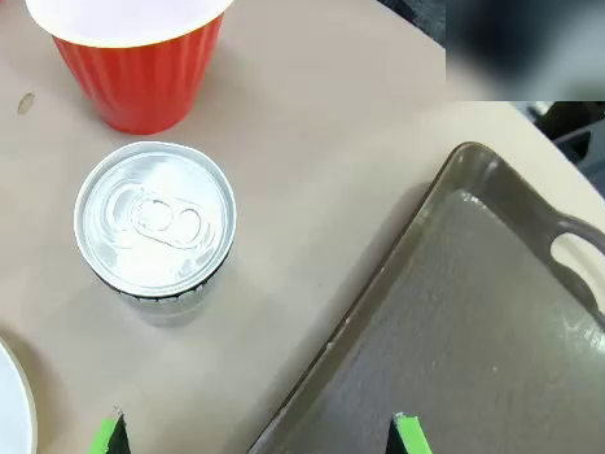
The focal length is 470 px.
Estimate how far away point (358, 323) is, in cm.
25.6
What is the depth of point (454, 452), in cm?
25.3
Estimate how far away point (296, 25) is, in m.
0.29
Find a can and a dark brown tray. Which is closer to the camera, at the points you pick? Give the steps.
Can: pixel (156, 214), depth ≈ 13.6 cm
Dark brown tray: pixel (474, 335), depth ≈ 26.3 cm
Depths: 13.6 < 26.3
Answer: can
